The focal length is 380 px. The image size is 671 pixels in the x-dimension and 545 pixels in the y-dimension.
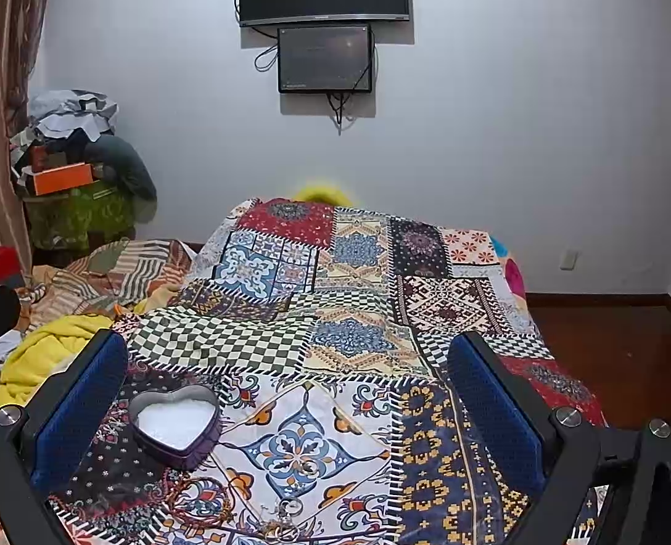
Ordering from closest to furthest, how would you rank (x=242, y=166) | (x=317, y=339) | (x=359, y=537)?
(x=359, y=537), (x=317, y=339), (x=242, y=166)

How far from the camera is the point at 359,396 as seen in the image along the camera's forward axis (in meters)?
0.420

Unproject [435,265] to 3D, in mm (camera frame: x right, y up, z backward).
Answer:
(235, 13, -872)

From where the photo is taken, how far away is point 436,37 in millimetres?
1338

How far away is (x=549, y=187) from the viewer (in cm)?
153.5

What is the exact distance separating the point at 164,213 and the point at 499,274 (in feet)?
5.362

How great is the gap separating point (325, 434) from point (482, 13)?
166.2 centimetres

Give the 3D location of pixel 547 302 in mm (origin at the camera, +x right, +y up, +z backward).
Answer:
(1098, -180, -1752)

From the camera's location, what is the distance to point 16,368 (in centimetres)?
46.7

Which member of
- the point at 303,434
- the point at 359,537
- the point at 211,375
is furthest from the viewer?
the point at 211,375

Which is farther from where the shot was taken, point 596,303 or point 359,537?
point 596,303

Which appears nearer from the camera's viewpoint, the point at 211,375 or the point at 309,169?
the point at 211,375

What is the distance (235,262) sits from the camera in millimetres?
799

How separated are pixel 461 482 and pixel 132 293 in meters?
1.034

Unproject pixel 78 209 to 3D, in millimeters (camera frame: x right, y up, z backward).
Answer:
(-1121, 252, -1384)

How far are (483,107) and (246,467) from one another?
1.584m

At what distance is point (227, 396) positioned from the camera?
0.422 meters

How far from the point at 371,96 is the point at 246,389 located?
1.395 metres

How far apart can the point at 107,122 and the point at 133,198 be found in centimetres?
44.1

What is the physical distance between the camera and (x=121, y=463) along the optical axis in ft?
1.002

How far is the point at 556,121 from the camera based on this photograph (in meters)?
1.407

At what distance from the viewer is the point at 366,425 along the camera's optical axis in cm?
38.9
